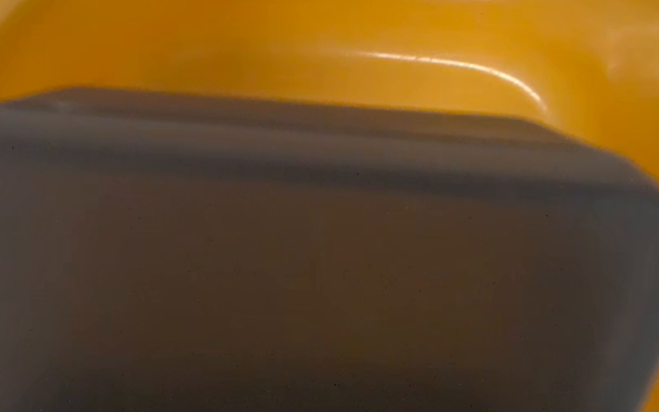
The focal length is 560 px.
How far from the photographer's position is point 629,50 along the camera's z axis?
0.126m

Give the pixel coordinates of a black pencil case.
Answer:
(288, 319)

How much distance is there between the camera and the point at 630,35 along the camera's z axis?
12.1 cm

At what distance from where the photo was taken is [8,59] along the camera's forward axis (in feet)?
0.312

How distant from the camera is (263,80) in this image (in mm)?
154
